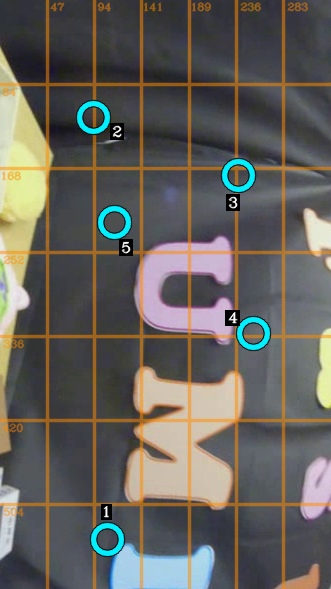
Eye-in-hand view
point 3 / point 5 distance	54.8 centimeters
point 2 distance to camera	96.9 centimeters
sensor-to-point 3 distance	111.8 centimeters
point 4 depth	95.2 centimeters
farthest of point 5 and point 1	point 5
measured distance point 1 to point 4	74.6 centimeters
